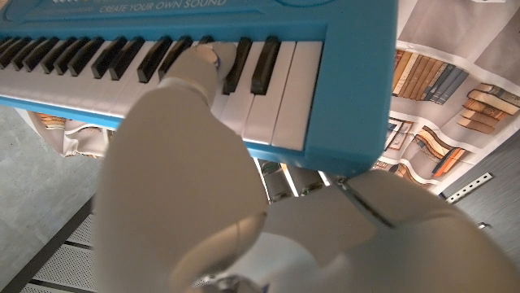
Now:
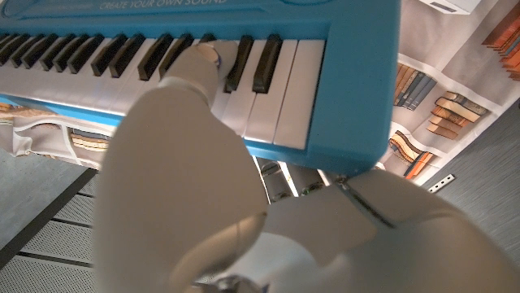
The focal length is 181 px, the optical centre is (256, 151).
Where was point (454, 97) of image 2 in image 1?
[489, 89]
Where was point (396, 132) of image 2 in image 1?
[423, 127]
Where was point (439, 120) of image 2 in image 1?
[472, 113]
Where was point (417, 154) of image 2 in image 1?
[447, 150]
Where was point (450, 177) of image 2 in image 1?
[487, 176]
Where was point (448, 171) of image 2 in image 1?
[484, 169]
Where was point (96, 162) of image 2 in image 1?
hidden
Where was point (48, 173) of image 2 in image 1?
[87, 172]
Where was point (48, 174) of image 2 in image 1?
[87, 173]
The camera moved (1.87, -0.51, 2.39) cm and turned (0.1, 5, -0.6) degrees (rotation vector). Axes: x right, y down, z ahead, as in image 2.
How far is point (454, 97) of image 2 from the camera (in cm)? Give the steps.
Same point in image 1: (489, 89)
Lens distortion: small, but non-square pixels can throw off triangulation
Depth: about 47.1 cm
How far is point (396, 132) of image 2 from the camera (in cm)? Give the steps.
Same point in image 1: (423, 127)
Lens distortion: small
With the camera's turn undone = (423, 127) rotated by (-0.1, -5, 0.6) degrees = (396, 131)
Disparity in y = 131 - 132 = -1 px, too small to triangulate
Depth: about 59.5 cm
